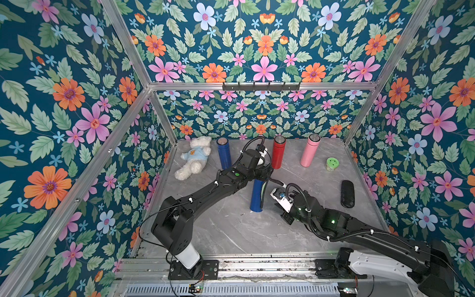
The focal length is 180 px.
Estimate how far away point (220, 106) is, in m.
1.059
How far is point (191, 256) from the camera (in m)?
0.604
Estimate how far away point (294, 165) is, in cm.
110.1
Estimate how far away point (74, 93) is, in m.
0.582
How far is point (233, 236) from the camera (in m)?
0.844
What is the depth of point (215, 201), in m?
0.547
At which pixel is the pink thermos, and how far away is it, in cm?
(314, 139), 93.3 cm
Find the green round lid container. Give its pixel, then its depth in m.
(332, 163), 1.045 m
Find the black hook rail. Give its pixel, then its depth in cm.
(238, 87), 93.6 cm
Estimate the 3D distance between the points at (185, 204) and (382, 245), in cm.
51.7
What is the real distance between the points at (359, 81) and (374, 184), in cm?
56.3
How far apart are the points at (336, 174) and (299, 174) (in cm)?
21.4
